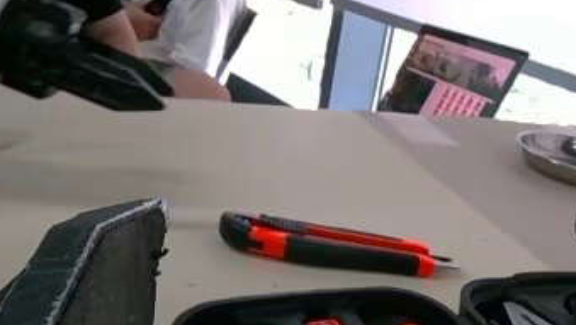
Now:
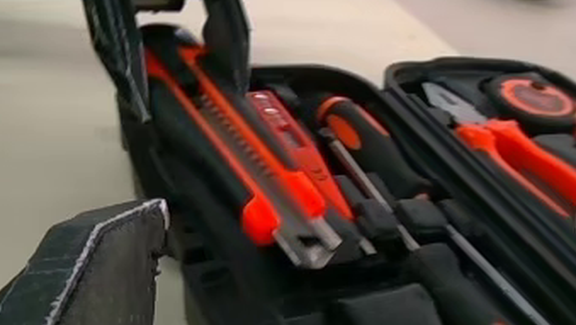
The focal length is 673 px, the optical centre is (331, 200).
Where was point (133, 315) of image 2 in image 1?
on the gripper
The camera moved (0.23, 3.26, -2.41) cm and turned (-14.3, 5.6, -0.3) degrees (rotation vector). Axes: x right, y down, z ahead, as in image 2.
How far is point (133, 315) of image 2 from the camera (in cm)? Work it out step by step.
In image 1: it moves with the camera, so can't triangulate
Depth ≈ 8.6 cm
